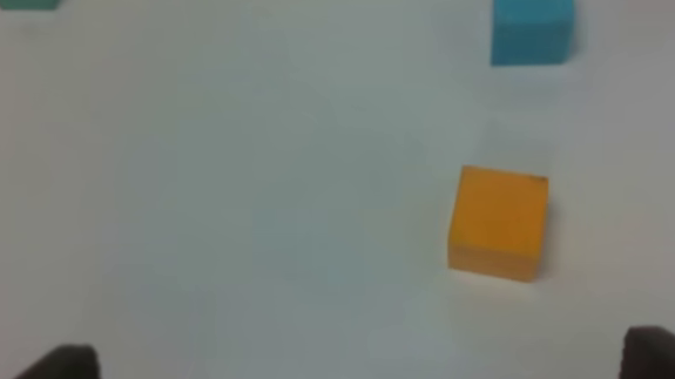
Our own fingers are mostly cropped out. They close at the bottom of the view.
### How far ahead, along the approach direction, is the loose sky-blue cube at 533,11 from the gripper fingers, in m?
Approx. 0.275 meters

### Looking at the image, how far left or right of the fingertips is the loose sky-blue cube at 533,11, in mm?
103 millimeters to the right

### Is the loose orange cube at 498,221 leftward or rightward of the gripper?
Right

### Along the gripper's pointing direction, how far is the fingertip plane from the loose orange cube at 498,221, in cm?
Approx. 19.4 centimeters

